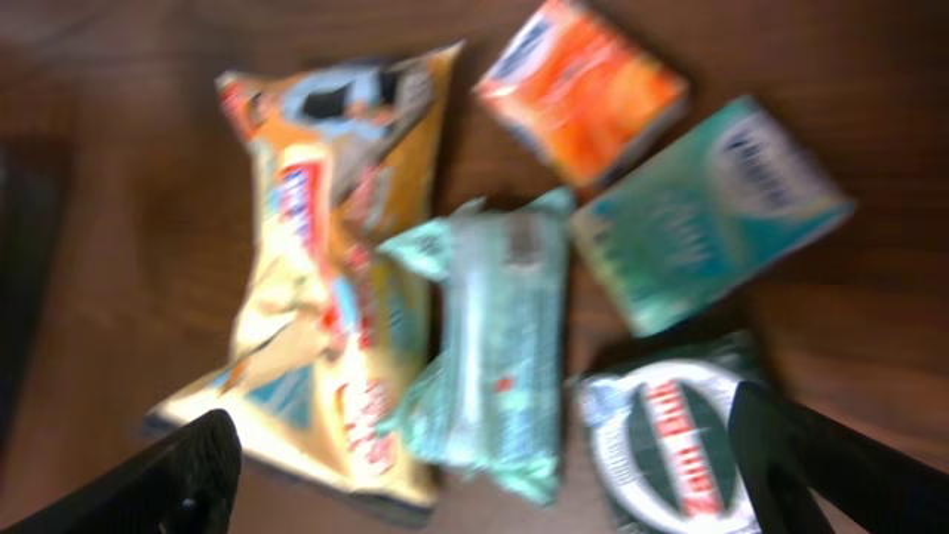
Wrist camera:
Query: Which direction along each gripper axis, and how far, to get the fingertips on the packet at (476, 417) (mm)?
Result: 2 millimetres right, 52 millimetres down, 65 millimetres forward
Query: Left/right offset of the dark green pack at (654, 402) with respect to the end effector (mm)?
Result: 62 millimetres right
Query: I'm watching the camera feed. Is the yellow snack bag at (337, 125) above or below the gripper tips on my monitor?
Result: Above
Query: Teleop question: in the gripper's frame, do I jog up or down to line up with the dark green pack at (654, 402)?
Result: Down
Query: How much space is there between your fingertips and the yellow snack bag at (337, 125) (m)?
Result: 0.149 metres
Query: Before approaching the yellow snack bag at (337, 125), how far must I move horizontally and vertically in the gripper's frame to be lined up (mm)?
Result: 55 millimetres left, 41 millimetres up
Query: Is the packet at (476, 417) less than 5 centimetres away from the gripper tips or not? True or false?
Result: False
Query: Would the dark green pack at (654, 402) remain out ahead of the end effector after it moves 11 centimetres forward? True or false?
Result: False
